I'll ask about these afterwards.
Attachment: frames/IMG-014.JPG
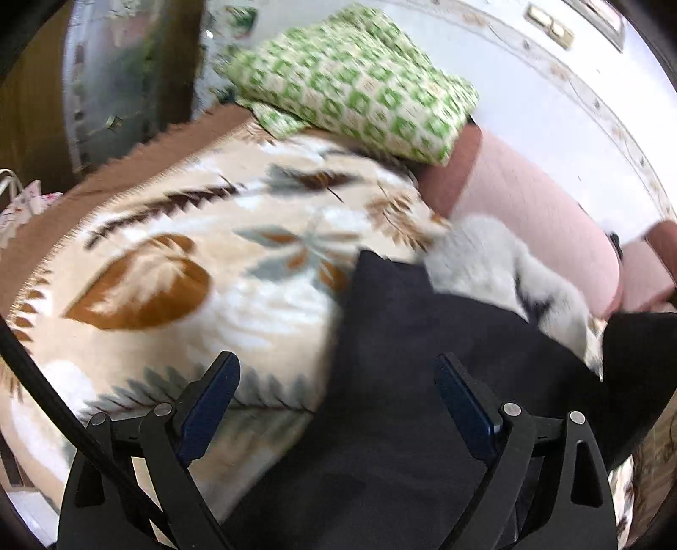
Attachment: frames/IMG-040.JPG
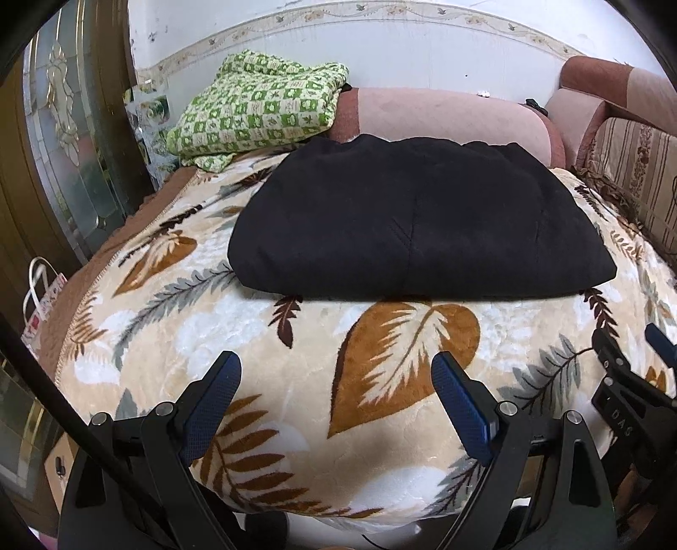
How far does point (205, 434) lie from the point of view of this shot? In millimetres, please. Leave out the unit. 70
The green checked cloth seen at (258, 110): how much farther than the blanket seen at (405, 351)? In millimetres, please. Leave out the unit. 324
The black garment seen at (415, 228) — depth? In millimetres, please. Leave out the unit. 216
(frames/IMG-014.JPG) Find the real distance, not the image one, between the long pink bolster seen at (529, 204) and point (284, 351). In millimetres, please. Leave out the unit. 585
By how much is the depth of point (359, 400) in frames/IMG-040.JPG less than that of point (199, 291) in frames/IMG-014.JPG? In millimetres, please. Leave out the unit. 30
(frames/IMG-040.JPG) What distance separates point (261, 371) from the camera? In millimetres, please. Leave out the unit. 200
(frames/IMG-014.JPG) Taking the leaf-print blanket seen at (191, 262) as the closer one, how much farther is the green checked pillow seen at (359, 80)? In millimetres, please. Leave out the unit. 147
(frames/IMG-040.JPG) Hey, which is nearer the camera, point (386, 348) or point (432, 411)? point (432, 411)
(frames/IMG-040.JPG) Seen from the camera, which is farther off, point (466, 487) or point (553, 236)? point (553, 236)
